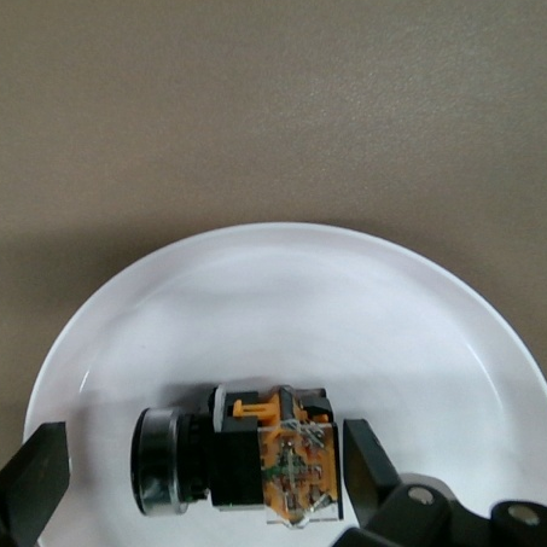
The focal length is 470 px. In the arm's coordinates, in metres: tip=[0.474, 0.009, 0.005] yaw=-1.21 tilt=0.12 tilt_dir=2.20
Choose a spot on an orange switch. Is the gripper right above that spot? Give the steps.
Orange switch: at (238, 463)
Spot straight below the gripper: (204, 429)
Offset right in the picture ≈ 0.013 m
Offset up in the picture ≈ -0.004 m
Picture right, in the arm's axes = (cos(yaw), sin(yaw)) = (cos(-1.21), sin(-1.21)) = (0.353, -0.936)
Picture up, in the arm's axes = (-sin(yaw), cos(yaw)) = (0.936, 0.353)
Move = offset right × picture right + offset up × picture up = 0.013 × (0.353, -0.936) + (-0.004) × (0.936, 0.353) = (0.001, -0.014) m
Target = tip + move = (0.474, 0.009) + (0.001, -0.014) = (0.475, -0.005) m
Distance to move = √(0.001² + (-0.014)²) = 0.014 m
Lined up (within 0.02 m)? 0.014 < 0.02, so yes
